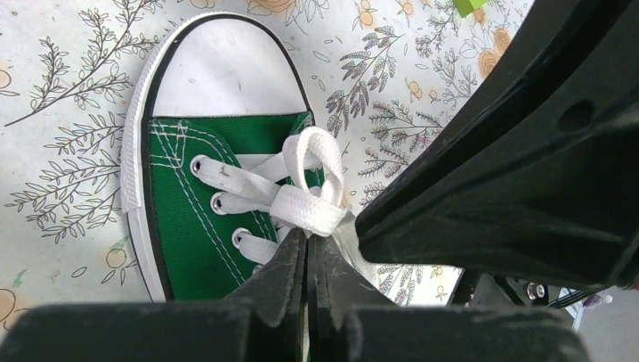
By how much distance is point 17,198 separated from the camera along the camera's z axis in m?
0.15

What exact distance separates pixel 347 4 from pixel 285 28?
58mm

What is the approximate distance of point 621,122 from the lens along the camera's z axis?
0.09 metres

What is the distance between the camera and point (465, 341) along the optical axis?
3.1 cm

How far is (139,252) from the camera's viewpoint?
0.16 meters

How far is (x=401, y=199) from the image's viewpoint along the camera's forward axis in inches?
5.40

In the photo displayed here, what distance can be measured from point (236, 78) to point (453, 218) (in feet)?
0.35

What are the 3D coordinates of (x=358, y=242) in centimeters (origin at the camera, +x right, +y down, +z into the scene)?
(1.4, 2.2, 13.9)

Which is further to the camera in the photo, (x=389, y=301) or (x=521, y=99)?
(x=521, y=99)

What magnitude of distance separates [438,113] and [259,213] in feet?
0.65

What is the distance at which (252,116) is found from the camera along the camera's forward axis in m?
0.17

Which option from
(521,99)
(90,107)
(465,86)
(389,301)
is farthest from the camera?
(465,86)

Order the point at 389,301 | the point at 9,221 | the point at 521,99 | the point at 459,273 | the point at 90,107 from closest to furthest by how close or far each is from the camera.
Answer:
the point at 389,301, the point at 521,99, the point at 9,221, the point at 90,107, the point at 459,273

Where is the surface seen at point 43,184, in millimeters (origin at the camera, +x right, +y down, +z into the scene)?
(-115, 1, 158)

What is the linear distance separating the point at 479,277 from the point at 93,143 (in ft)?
0.87

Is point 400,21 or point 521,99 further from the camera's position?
point 400,21

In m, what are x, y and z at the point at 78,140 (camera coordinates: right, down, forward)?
(-0.106, -0.018, 0.167)

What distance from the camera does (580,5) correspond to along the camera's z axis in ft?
0.33

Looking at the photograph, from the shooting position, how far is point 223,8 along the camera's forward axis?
0.22 meters

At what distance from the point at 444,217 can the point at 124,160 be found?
0.425 feet

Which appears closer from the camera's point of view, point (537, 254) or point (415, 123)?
point (537, 254)

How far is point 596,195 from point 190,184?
0.14m

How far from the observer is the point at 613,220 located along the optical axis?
0.353ft
